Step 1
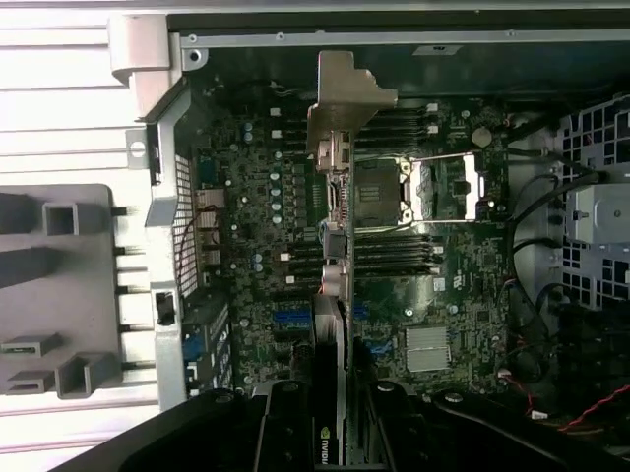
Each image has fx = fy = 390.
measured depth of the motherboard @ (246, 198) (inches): 14.4
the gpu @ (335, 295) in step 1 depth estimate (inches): 6.1
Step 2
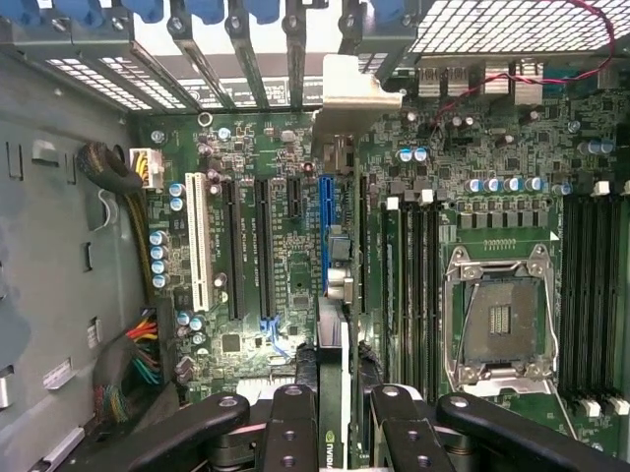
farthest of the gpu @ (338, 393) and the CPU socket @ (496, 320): CPU socket
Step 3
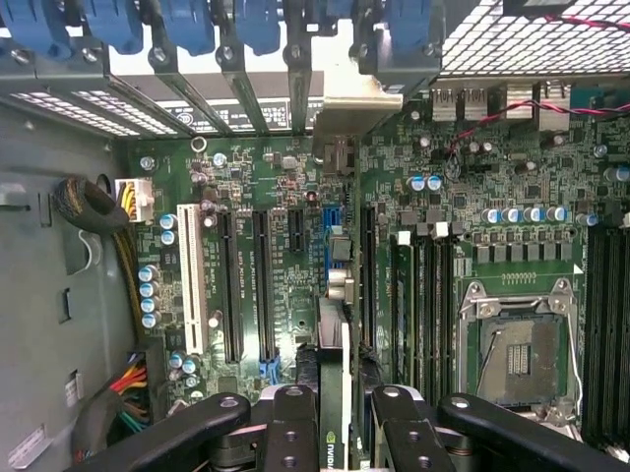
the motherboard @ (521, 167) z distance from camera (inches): 8.9
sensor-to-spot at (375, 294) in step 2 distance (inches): 10.1
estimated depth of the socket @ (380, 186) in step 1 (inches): 14.9
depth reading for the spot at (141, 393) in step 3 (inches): 8.3
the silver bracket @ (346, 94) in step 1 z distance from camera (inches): 4.7
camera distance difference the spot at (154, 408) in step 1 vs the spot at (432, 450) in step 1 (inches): 12.8
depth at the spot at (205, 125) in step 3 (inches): 7.8
